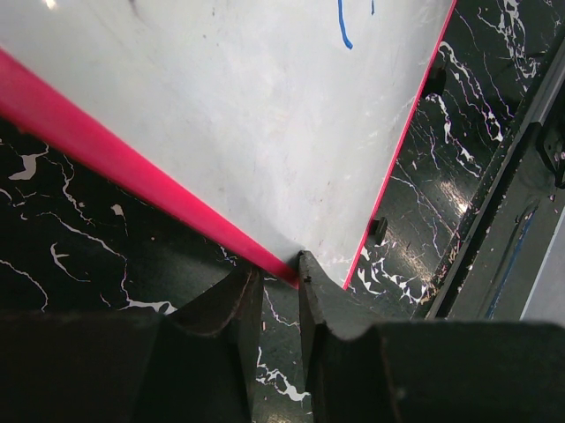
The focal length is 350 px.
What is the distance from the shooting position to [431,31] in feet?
0.856

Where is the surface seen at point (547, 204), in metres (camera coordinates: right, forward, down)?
(0.340, 0.439, -0.014)

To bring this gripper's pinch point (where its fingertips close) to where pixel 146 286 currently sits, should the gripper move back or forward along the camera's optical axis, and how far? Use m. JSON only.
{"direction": "forward", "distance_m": 0.056}

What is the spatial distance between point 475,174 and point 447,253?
3.73 inches

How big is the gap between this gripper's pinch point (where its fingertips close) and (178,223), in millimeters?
93

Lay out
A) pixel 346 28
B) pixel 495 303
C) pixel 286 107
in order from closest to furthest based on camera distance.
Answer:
pixel 286 107
pixel 346 28
pixel 495 303

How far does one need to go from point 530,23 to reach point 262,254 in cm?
49.8

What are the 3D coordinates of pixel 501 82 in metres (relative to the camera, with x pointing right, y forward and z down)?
(0.250, 0.391, -0.152)

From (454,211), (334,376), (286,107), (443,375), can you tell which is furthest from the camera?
(454,211)

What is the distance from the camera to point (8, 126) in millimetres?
173

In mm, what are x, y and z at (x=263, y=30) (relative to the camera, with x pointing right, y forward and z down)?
(-5, 87, -47)

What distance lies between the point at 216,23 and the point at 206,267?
0.568 feet

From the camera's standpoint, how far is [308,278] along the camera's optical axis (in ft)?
0.361

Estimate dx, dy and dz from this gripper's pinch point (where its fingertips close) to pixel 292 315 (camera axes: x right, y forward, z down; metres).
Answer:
(0.009, 0.108, 0.057)

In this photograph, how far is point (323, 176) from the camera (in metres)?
0.148

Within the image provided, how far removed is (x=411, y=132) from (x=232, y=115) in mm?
272

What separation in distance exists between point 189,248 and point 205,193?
145mm

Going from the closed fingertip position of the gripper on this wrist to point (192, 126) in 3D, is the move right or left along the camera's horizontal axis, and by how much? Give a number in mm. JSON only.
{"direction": "left", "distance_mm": 18}

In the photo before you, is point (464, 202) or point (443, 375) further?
point (464, 202)

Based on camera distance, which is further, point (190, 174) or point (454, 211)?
point (454, 211)

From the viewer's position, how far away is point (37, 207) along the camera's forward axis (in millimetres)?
179

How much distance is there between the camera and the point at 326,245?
0.179 metres

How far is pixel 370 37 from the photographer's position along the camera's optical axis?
15.0 cm

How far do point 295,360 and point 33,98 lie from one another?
0.825 ft

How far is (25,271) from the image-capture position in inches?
6.94

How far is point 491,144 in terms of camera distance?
0.382 metres

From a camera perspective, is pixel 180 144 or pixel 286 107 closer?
pixel 180 144
